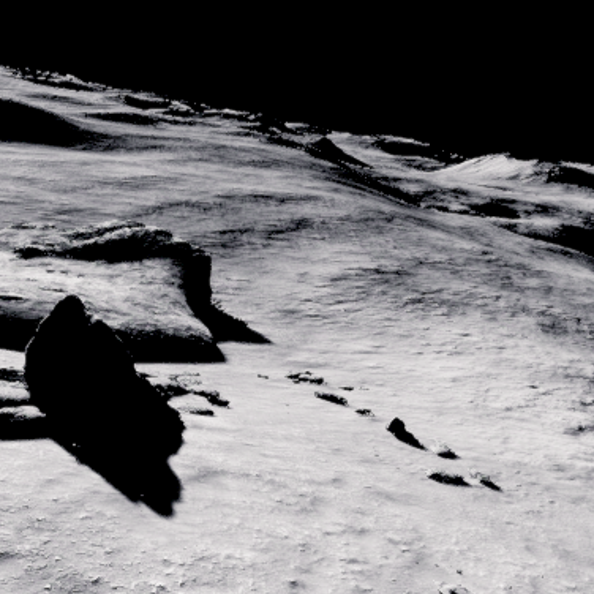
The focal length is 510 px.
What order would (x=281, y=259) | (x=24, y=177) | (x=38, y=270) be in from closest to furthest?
(x=38, y=270) → (x=281, y=259) → (x=24, y=177)

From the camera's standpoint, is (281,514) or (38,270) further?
(38,270)

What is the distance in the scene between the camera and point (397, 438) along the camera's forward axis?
55.2ft

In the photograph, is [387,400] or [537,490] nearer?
[537,490]

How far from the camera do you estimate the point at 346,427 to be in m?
17.0

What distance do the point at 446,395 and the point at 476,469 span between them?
11151 millimetres

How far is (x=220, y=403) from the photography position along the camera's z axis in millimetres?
16651

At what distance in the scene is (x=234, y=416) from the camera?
15.6 m

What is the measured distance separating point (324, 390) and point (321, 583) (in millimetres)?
15132

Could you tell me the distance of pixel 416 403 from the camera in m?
23.2

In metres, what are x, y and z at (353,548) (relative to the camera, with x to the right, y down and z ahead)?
(0.95, 4.24, 8.85)

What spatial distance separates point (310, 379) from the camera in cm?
2413

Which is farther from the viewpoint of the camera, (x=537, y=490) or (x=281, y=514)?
(x=537, y=490)

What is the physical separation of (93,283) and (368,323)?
21.1m

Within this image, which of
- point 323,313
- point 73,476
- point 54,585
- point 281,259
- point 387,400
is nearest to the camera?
point 54,585

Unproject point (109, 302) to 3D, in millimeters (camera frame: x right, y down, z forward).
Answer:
(-10027, 253, 27101)

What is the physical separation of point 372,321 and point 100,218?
3792cm

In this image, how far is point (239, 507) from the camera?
910 cm

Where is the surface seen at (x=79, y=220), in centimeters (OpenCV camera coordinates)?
(-2559, -910, 5899)

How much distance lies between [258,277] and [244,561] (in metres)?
44.1

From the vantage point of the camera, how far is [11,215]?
181 feet

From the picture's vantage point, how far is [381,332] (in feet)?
127

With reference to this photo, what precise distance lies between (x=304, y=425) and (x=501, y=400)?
14.4 m
